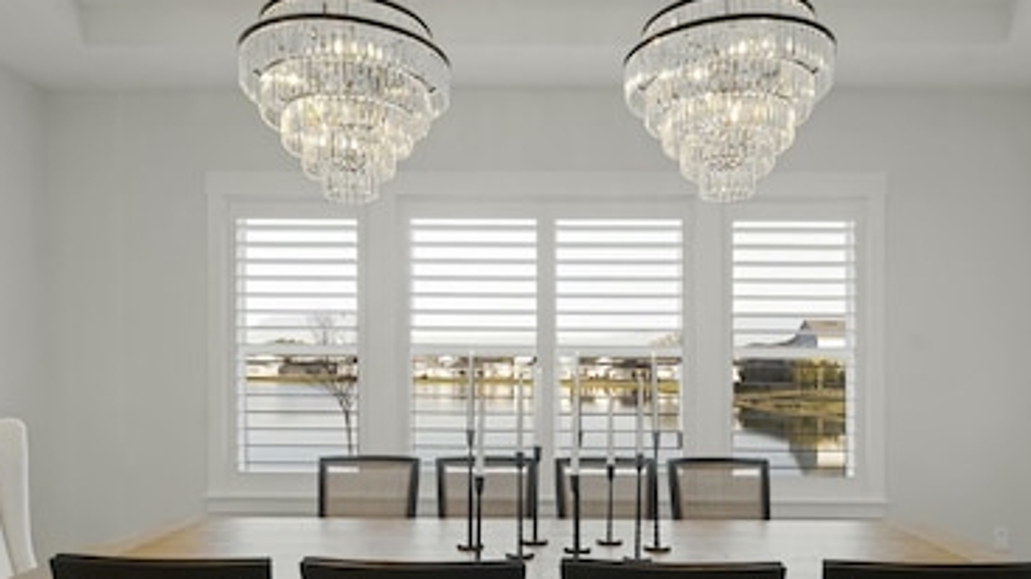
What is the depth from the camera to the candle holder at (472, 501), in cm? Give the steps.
Opposite edges: (478, 456), (469, 554)
Physical size across the view: about 29.5 cm
Size in the image = sqrt((478 - 469)^2 + (554 - 456)^2) = 98 px
Focal length: about 910 px
Distance from the camera = focal length * physical size / size in the image = 910 * 29.5 / 98 = 273.9 cm
